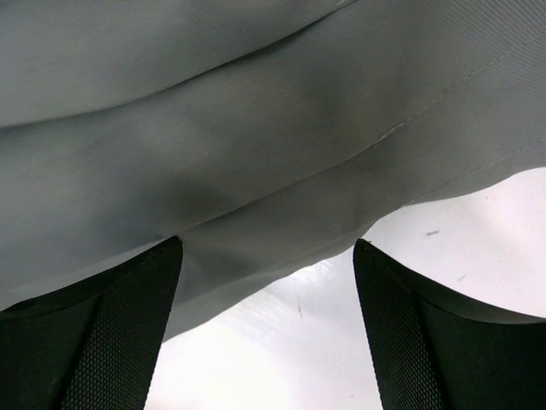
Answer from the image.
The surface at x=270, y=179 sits 153 mm from the camera.
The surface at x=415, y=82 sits 141 mm from the camera.
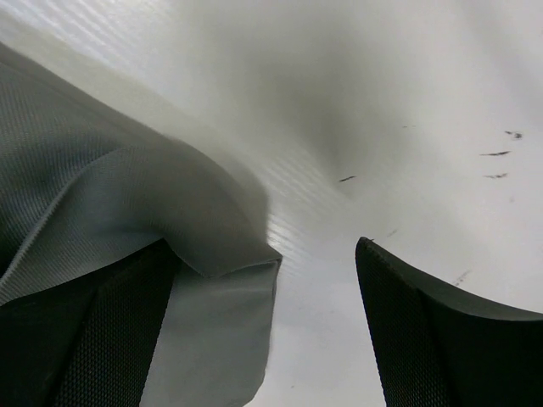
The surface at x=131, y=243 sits 137 mm from the camera.
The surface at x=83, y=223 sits 124 mm from the camera.
